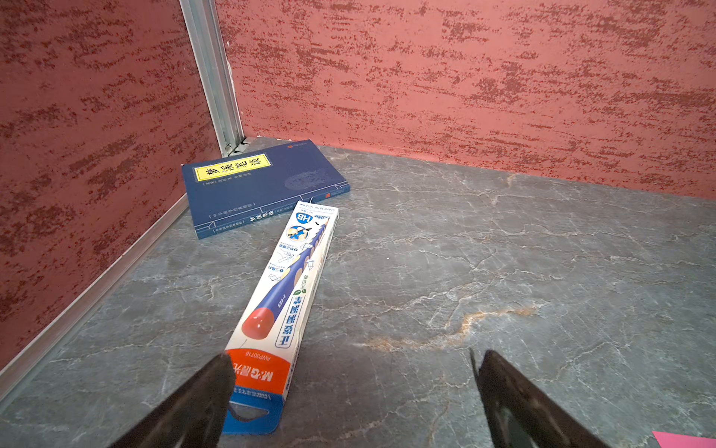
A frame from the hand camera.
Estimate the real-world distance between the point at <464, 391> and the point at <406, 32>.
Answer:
Approx. 39.1 cm.
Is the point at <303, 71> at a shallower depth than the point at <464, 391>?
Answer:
No.
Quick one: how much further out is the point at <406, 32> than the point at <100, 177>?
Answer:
Approx. 7.8 cm.
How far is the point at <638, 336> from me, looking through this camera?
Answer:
Approx. 22.3 cm.
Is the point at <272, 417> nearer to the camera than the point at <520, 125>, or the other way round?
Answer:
The point at <272, 417>.
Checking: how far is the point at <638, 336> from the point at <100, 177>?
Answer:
Approx. 54.0 cm.
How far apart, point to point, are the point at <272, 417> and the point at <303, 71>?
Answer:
Approx. 40.8 cm.
